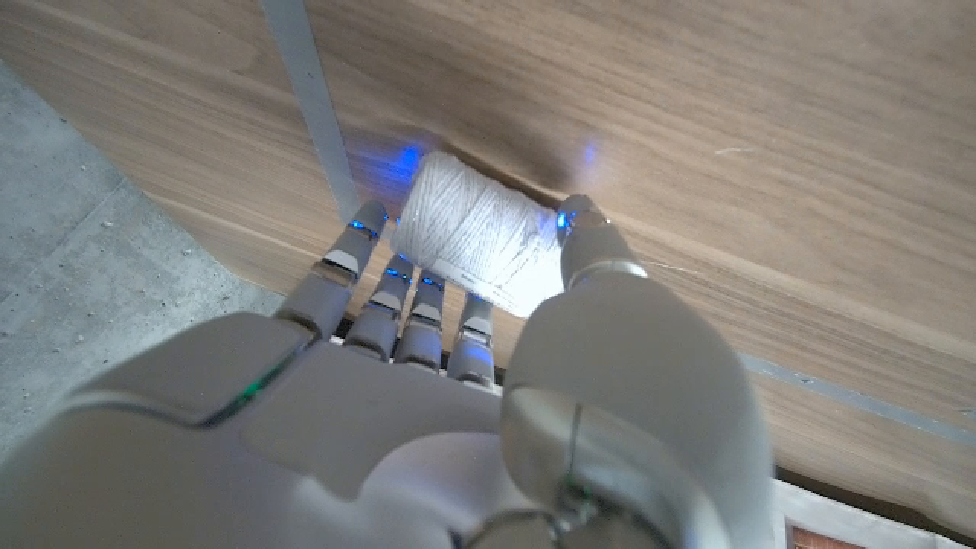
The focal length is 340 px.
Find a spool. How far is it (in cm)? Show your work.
Position in the image: (464, 241)
Endpoints: (460, 286), (510, 190)
Size in the image = sqrt((510 - 460)**2 + (286 - 190)**2) = 108 px
Real size ~ 4.5 cm
Depth = focal length * real size / size in the image = 340 * 4.5 / 108 = 14.2 cm
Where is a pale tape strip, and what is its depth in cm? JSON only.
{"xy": [313, 105], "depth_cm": 16.5}
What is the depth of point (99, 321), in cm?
33.1
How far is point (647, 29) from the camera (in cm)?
10.0
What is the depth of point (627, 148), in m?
0.13
